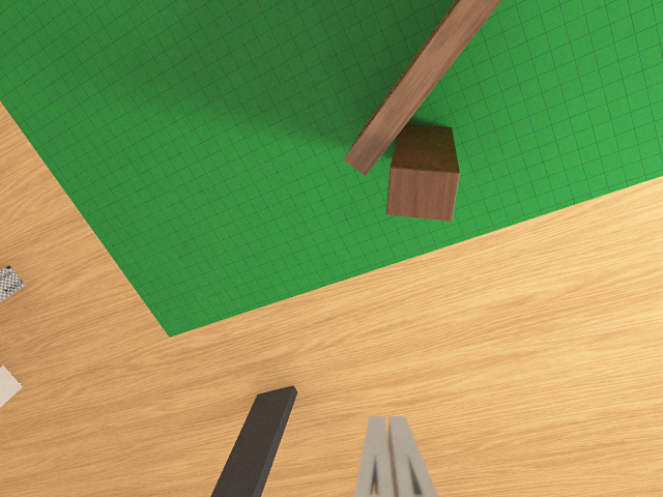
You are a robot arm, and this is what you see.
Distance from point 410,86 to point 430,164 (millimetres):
69 millimeters
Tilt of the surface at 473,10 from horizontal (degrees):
0 deg
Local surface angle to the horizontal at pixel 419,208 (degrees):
0 deg
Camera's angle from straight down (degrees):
29 deg
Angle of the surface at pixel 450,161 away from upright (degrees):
0 deg
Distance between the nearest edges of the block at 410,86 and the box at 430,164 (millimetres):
8 millimeters
